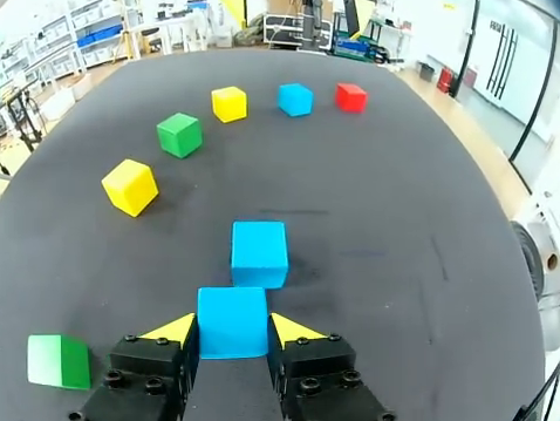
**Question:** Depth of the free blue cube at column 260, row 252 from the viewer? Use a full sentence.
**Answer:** Along the camera's viewing axis, the free blue cube at column 260, row 252 is 0.131 m out.

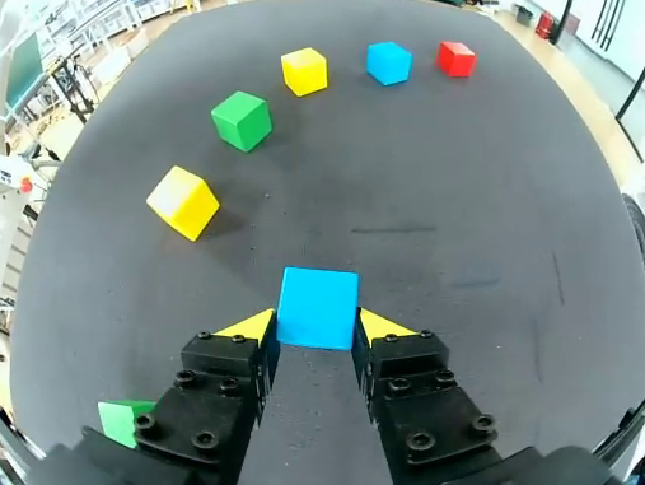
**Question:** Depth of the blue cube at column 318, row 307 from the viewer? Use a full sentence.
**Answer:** Along the camera's viewing axis, the blue cube at column 318, row 307 is 0.102 m out.

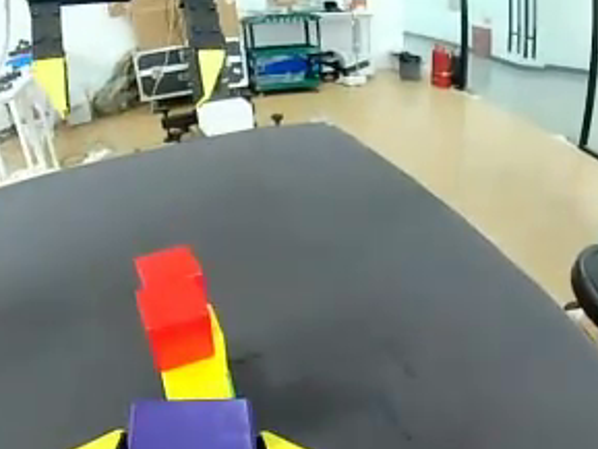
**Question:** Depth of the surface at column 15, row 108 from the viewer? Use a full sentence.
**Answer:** Along the camera's viewing axis, the surface at column 15, row 108 is 1.945 m out.

